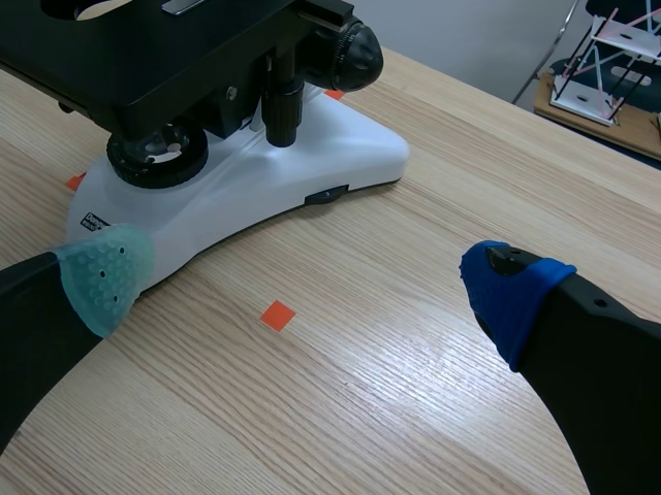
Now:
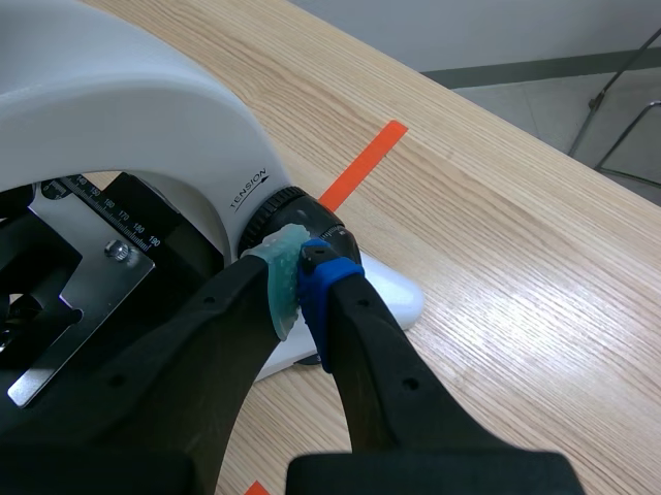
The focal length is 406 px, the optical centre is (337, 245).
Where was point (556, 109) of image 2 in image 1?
hidden
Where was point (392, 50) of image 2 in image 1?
hidden
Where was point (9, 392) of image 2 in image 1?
[162, 7]
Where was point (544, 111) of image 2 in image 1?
hidden
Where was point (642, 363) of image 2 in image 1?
[567, 209]
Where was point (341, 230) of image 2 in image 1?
[367, 32]
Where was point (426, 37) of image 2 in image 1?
hidden
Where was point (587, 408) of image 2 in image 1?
[538, 237]
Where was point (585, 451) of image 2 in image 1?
hidden
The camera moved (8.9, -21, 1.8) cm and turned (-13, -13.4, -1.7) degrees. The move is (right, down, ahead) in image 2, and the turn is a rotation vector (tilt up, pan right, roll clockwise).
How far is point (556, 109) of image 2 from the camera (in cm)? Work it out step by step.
Same point in image 1: hidden, so can't triangulate
Depth ~ 129.8 cm
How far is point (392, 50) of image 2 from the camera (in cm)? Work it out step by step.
Same point in image 1: hidden, so can't triangulate
Depth ~ 121.3 cm
